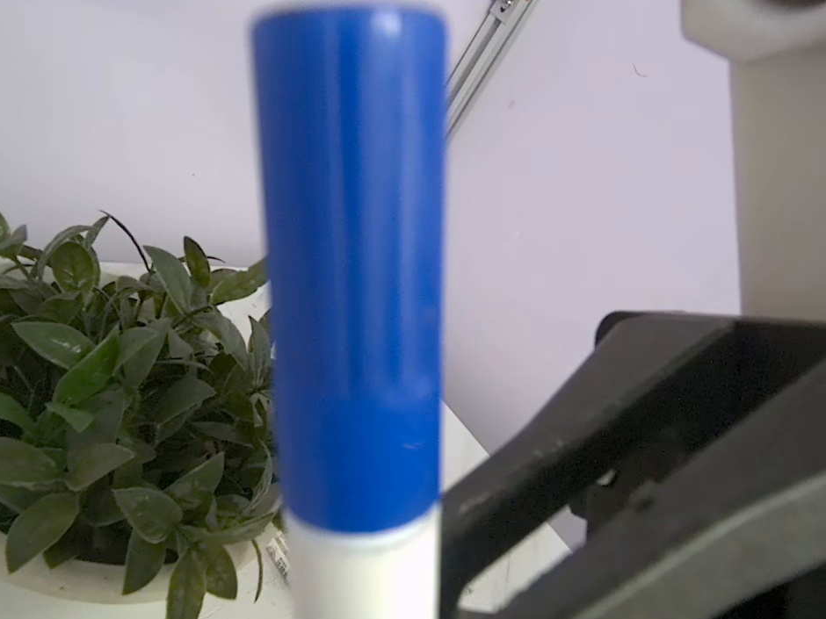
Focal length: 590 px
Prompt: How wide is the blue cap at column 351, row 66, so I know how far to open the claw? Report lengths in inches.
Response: 0.5 inches

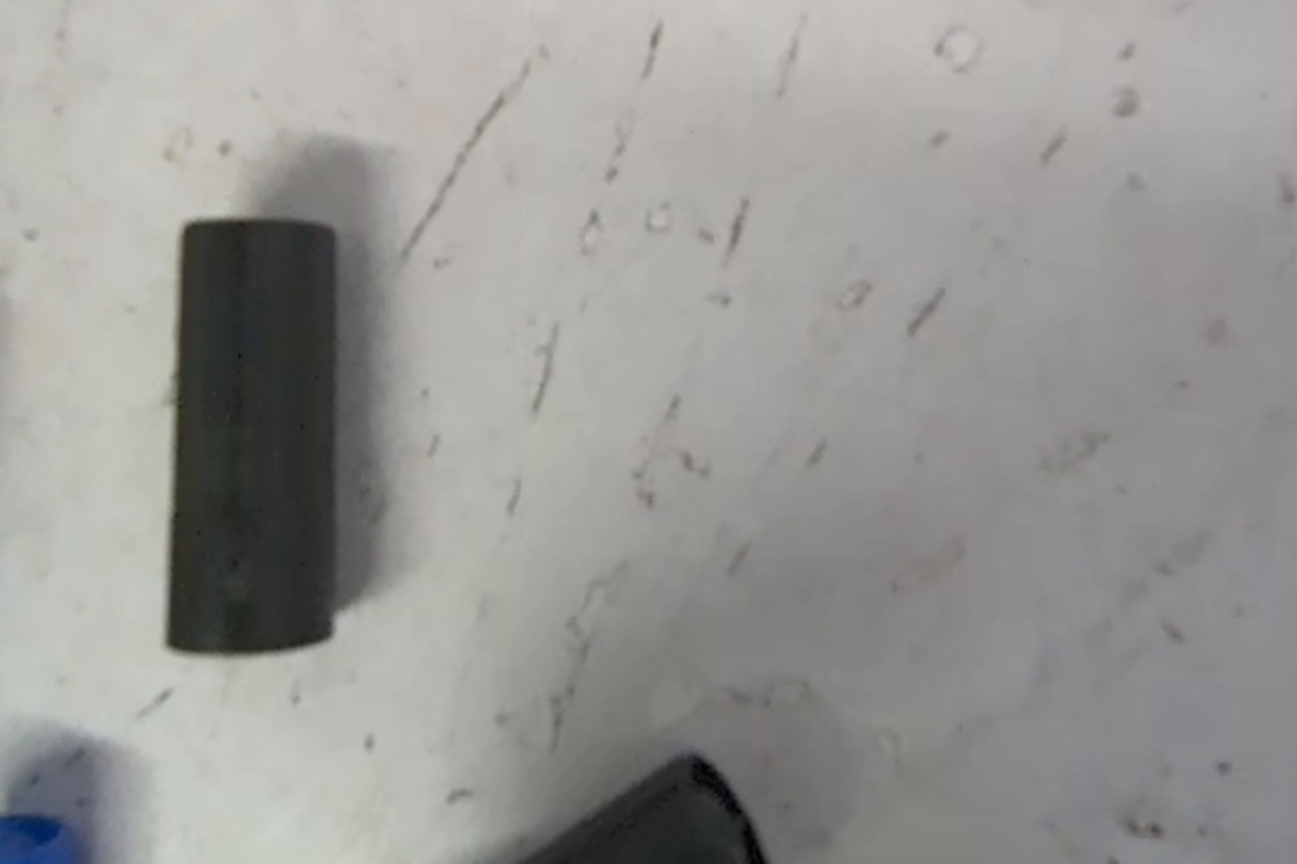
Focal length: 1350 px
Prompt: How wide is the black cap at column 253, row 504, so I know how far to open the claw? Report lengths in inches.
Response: 0.5 inches

